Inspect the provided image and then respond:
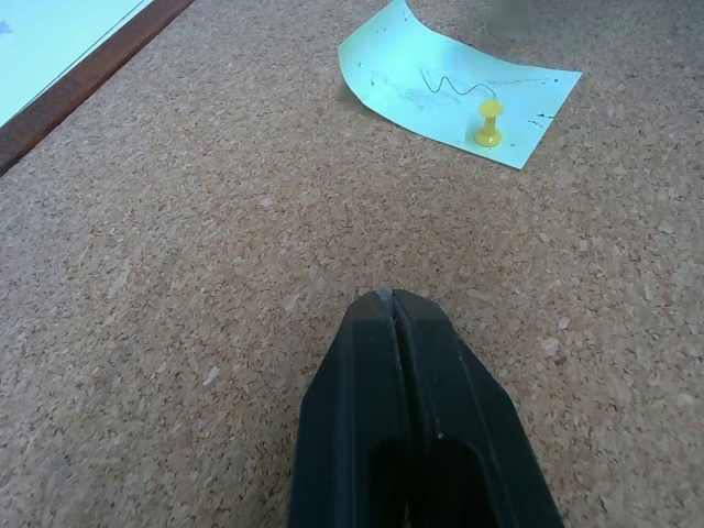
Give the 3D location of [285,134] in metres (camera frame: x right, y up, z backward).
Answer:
(-0.022, 0.044, -0.146)

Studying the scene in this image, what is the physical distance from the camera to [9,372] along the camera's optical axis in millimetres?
106

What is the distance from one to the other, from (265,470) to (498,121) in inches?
4.77

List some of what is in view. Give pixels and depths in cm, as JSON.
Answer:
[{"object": "yellow pushpin", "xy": [490, 121], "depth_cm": 12.9}]

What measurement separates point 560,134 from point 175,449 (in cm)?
13.7

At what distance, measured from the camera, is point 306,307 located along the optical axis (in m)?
0.108

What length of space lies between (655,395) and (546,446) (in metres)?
0.026

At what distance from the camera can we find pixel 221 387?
0.099m

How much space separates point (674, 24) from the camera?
0.160 m

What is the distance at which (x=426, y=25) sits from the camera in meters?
0.176

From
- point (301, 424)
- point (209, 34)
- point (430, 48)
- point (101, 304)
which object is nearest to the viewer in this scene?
point (301, 424)

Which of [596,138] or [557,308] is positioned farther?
[596,138]

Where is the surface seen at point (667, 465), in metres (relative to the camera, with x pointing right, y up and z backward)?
(0.060, -0.038, -0.082)

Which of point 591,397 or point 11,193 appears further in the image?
point 11,193

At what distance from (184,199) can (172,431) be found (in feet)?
0.229

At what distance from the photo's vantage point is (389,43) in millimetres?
157

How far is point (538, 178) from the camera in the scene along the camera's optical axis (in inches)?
4.92

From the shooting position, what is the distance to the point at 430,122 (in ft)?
0.465
